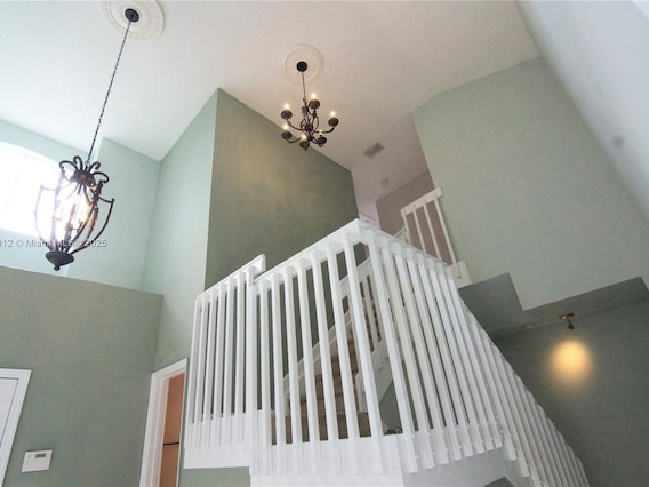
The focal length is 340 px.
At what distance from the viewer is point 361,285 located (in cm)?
387

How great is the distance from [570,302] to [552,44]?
2.22 meters

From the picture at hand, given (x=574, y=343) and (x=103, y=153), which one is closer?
(x=574, y=343)

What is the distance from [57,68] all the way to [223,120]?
5.96 feet

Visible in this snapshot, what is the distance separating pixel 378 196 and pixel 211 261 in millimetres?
4402

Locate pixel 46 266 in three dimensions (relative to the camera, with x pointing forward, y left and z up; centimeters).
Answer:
(412, 333, -28)

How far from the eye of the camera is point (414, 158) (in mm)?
5939

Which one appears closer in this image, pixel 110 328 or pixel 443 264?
pixel 443 264

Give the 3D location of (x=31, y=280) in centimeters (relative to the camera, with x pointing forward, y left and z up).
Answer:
(297, 253, -32)

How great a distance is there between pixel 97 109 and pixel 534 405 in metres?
5.52

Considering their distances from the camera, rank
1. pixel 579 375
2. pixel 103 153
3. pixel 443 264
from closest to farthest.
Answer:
1. pixel 443 264
2. pixel 579 375
3. pixel 103 153

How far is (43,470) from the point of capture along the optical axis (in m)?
2.56

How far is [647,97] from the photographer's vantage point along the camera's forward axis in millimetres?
1094

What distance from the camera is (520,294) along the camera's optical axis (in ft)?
10.6

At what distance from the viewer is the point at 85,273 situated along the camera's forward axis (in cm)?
383

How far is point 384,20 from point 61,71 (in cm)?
362

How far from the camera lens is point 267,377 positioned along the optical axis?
1.92 metres

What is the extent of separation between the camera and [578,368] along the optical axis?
3.80 m

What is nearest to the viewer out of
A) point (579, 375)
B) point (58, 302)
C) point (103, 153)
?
point (58, 302)

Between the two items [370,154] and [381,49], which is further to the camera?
[370,154]

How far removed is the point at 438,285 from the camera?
218cm

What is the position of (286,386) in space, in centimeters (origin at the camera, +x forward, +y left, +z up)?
(304, 34, -127)

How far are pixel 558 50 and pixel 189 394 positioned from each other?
385cm
